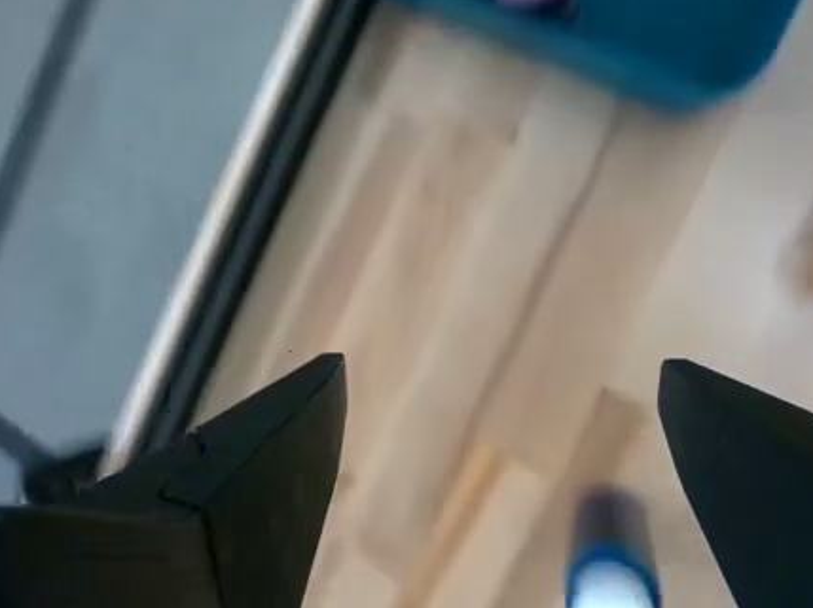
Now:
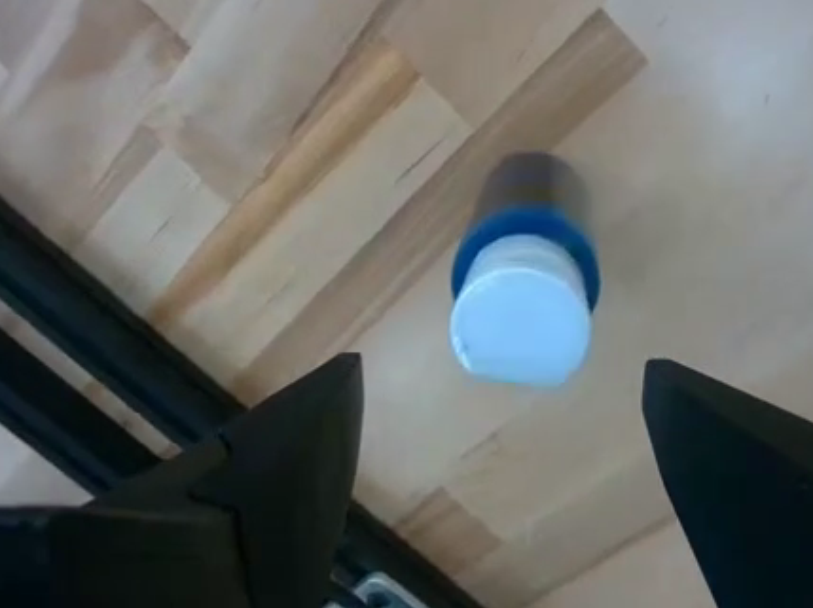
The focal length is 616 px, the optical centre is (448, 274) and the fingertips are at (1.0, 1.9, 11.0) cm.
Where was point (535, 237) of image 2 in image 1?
[609, 561]
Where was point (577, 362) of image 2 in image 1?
out of view
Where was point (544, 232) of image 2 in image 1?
[614, 555]
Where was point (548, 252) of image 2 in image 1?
[619, 572]
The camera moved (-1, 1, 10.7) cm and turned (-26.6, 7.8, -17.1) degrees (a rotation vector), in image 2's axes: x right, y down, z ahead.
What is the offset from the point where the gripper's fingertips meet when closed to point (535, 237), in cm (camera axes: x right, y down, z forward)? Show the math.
In image 1: (609, 561)
Lens distortion: small
With the camera's turn undone = (609, 561) rotated by (26.6, -7.8, 17.1) degrees = (470, 276)
Parallax in x = 470 - 535 = -65 px
Pixels from centre = 470 - 448 = 22 px
Depth = (focal length · move right - pixels from centre · move ahead) / parallax = (616 · (-1) - 22 · 10.7) / (-65) = (-616 - 235.4) / (-65) = -851.4 / (-65) = 13.1 cm
Right of the camera = (x - centre x) · depth / focal length = (535 - 448) · 13.1 / 616 = 1.9 cm
Down from the camera = (y - centre y) · depth / focal length = (237 - 274) · 13.1 / 616 = -0.8 cm
From the fingertips = (right, down, depth) - fingertips = (1.9, -0.8, 13.1) - (1.0, 1.9, 11.0) = (0.9, -2.7, 2.1) cm
Would closing now pinch that exact spot? no
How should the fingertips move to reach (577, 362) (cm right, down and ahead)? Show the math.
In image 1: out of view, so can't triangulate
Estimated depth ≈ 11.7 cm
Right of the camera = (x - centre x) · depth / focal length = (577 - 448) · 11.7 / 616 = 2.5 cm
Down from the camera = (y - centre y) · depth / focal length = (362 - 274) · 11.7 / 616 = 1.7 cm
From the fingertips = (right, down, depth) - fingertips = (2.5, 1.7, 11.7) - (1.0, 1.9, 11.0) = (1.5, -0.2, 0.7) cm
Would closing now pinch that exact spot? maybe
